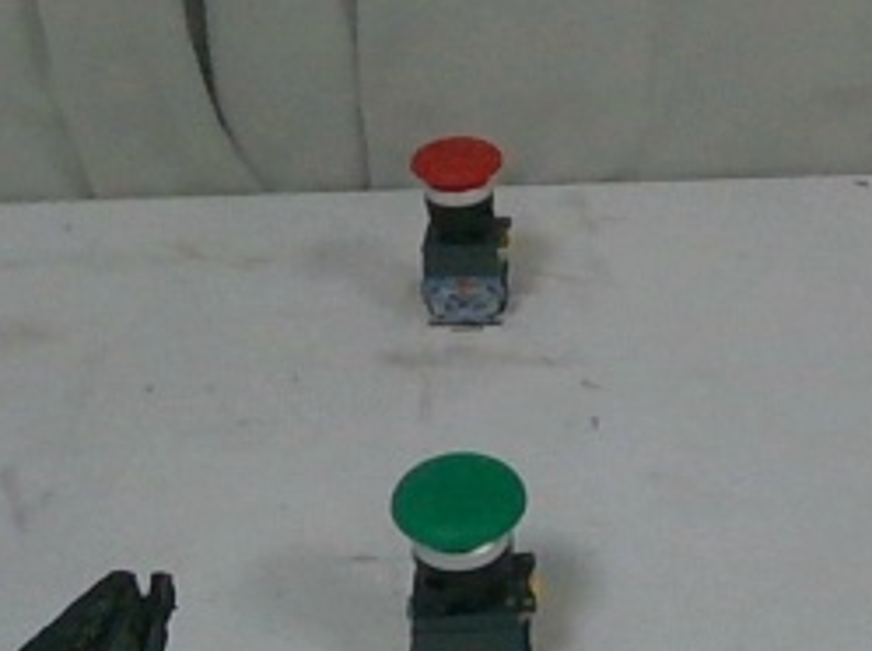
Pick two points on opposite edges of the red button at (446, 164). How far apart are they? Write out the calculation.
Actual size ~ 3.6 cm
Endpoints: (411, 164), (499, 164)
Apparent size = 499 - 411 = 88 px
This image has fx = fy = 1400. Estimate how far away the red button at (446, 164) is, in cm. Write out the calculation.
Distance = focal length * actual size / apparent size = 1400 * 3.6 / 88 = 57.3 cm
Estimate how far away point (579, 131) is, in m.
0.684
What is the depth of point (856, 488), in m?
0.505
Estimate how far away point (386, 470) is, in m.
0.521
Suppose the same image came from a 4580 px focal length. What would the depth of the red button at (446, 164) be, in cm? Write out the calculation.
Distance = focal length * actual size / apparent size = 4580 * 3.6 / 88 = 187.4 cm
